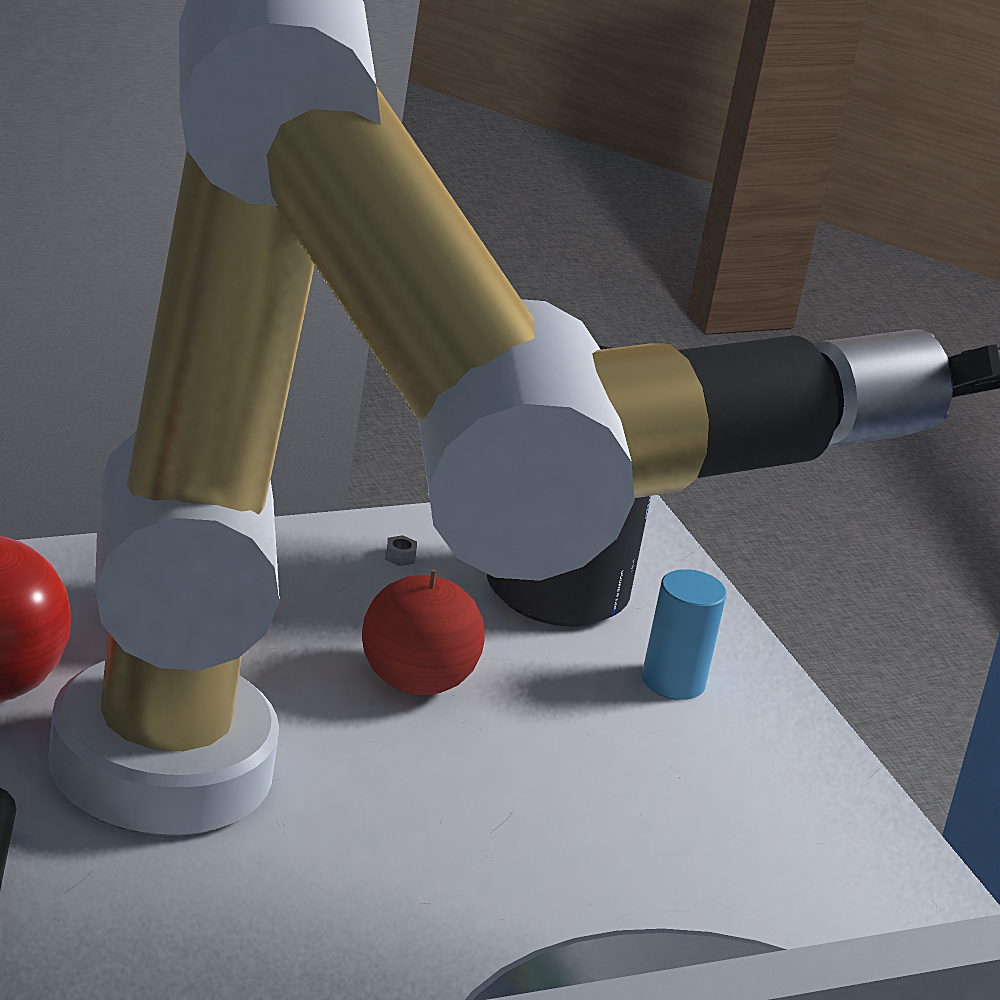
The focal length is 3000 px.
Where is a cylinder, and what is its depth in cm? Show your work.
Pixel: (683, 634)
Edges: (669, 697), (697, 571)
Size in the image = √((697 - 669)² + (697 - 571)²) = 129 px
Actual size ≈ 6.6 cm
Depth = focal length × actual size / size in the image = 3000 × 6.6 / 129 = 153.5 cm
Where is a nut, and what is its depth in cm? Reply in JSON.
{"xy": [401, 550], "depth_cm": 161.1}
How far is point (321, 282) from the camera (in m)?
2.905
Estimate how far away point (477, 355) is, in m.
1.179
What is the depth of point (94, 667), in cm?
142.8
